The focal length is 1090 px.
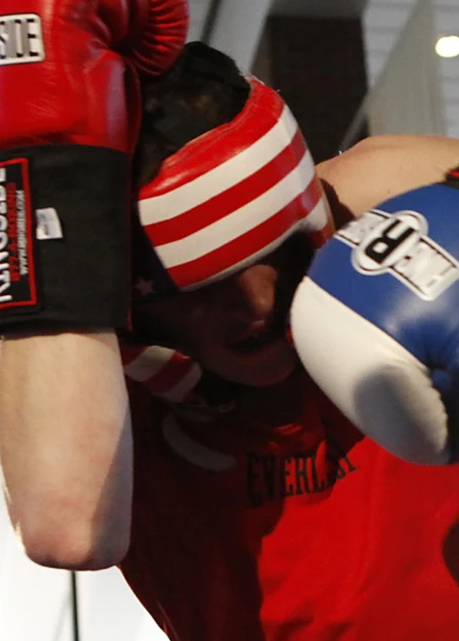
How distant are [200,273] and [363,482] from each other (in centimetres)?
29

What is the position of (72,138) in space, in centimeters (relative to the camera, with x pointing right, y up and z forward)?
(-12, 14, 85)

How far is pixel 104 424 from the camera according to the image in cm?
84

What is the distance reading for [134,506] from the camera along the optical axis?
1.14 metres

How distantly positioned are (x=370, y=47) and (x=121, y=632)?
7192 millimetres

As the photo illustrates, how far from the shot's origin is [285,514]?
109cm

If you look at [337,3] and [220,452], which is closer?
[220,452]

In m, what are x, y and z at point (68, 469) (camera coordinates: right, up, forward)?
(-0.12, -0.11, 0.82)

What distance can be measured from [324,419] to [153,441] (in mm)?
176

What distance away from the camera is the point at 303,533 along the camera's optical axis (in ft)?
3.53

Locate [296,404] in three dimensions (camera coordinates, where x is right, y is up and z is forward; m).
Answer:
(0.07, -0.09, 1.10)

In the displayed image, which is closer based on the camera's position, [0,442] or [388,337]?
[388,337]

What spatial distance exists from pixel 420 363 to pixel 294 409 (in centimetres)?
39

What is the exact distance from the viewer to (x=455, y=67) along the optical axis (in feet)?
15.7

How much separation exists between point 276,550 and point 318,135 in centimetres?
301

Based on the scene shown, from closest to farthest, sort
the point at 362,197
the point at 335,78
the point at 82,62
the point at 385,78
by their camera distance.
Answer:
the point at 82,62, the point at 362,197, the point at 385,78, the point at 335,78

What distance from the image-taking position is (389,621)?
3.36 ft

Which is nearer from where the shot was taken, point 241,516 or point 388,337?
point 388,337

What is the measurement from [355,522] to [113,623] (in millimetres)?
9494

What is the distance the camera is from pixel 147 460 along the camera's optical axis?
1.13 m

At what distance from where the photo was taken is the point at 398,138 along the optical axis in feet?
3.69

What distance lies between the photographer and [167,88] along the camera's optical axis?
0.98 m

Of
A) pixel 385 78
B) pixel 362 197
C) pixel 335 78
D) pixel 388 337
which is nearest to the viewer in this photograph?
pixel 388 337
